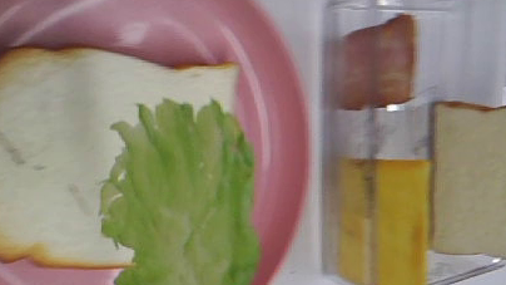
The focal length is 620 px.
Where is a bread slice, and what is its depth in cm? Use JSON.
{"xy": [40, 145], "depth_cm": 27.8}
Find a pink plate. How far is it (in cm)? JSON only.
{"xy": [157, 6], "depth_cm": 31.2}
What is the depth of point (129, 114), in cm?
29.6
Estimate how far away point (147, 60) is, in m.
0.32
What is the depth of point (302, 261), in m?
0.41
